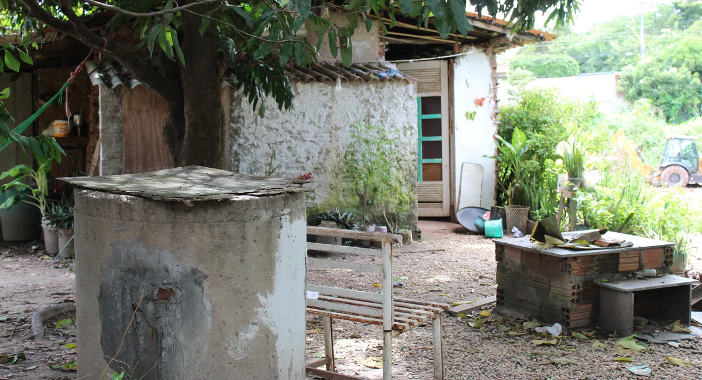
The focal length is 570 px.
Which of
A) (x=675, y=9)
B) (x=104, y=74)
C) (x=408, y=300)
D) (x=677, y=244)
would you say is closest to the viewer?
(x=408, y=300)

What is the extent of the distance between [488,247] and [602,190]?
5.33ft

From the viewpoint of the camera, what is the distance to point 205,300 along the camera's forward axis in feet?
7.39

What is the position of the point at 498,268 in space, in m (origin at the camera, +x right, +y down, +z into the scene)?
(1.20, 0.64, 4.67)

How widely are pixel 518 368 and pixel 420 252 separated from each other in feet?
12.6

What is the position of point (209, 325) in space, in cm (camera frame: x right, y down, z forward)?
(-56, 54, 226)

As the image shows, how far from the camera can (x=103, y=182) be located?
8.06ft

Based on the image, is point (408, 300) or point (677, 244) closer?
point (408, 300)

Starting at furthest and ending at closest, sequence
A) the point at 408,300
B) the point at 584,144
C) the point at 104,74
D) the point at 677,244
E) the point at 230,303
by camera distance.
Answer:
1. the point at 584,144
2. the point at 104,74
3. the point at 677,244
4. the point at 408,300
5. the point at 230,303

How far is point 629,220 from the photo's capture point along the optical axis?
6480mm

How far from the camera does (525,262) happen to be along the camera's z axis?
4379 millimetres

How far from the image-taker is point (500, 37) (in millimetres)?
9523

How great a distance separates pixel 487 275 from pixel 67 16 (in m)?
4.65

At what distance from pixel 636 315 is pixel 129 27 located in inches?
261

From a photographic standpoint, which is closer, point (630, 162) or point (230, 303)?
point (230, 303)

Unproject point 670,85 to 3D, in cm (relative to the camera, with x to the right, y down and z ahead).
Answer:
(1321, -434, 2364)

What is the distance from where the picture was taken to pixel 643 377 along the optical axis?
10.9ft

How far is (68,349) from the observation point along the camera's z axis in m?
3.78

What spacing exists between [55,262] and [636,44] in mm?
38509

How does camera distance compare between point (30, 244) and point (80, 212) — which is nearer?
point (80, 212)

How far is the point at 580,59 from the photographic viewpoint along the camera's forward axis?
40250mm

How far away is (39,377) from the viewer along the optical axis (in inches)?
129

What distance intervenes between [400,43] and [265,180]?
7236 millimetres
